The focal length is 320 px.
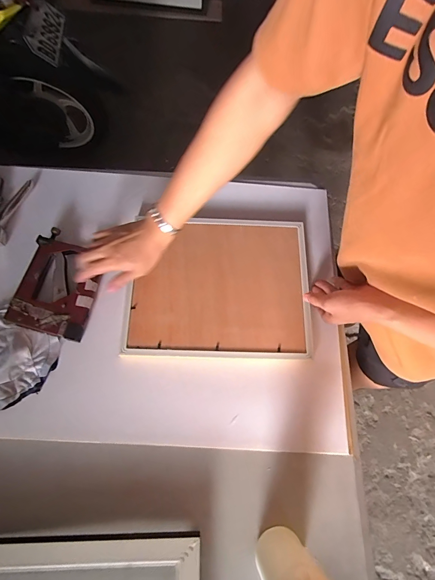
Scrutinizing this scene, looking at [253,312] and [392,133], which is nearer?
[392,133]

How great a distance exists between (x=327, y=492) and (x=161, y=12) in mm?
2491

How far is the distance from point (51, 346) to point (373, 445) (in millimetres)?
1156

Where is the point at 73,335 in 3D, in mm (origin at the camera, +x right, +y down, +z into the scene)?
(-241, 76, 535)

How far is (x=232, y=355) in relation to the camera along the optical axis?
536 millimetres

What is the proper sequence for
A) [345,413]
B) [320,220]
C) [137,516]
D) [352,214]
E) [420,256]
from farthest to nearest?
[320,220] > [345,413] > [137,516] > [352,214] > [420,256]

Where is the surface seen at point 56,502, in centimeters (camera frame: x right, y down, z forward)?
(-23.1, 30.5, 46.1)

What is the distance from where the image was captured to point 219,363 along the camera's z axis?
533 millimetres

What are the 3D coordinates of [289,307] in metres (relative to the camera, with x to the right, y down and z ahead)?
(0.129, 0.031, 0.571)

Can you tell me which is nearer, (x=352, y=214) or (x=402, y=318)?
(x=352, y=214)

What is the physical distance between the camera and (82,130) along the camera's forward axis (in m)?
1.459

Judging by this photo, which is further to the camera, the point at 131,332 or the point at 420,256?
the point at 131,332

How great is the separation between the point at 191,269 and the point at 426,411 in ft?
3.821

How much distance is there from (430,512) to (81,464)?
1220 millimetres

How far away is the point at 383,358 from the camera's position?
1.820 ft

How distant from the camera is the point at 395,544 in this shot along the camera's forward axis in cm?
105.4

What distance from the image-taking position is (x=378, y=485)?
3.653 feet

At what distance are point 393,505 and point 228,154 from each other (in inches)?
50.05

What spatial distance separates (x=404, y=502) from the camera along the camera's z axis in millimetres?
1098

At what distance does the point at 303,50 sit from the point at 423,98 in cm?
10.6

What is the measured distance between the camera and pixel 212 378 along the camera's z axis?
1.729 ft

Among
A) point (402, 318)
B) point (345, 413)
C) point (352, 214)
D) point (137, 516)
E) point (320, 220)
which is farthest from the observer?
point (320, 220)

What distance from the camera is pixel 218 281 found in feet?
1.936
